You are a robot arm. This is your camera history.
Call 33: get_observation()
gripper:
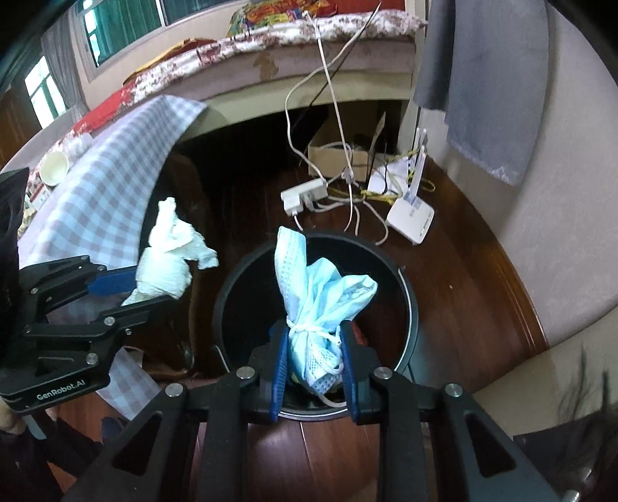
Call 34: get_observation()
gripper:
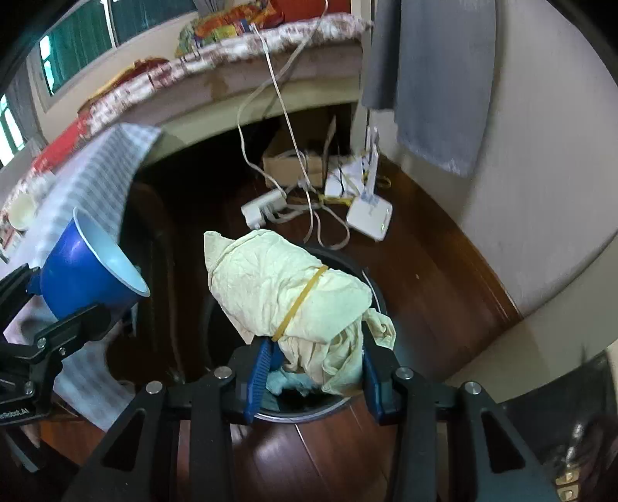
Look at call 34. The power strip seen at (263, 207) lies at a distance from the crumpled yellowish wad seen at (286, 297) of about 611 mm.
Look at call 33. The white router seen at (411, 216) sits 584 mm from the camera.
